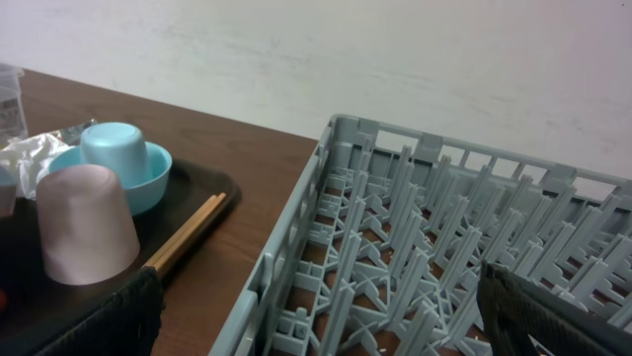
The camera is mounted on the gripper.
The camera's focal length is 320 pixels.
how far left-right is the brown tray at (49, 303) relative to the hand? left by 8.2 inches
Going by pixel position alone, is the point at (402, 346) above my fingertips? no
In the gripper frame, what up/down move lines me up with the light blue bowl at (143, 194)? down by 3.4 inches
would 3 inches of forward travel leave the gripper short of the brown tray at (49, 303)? yes
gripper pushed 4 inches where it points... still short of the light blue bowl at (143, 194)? yes
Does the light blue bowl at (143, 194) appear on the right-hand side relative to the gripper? no
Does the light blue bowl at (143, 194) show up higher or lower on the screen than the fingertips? higher
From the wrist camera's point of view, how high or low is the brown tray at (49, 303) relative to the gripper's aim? down by 4.9 inches
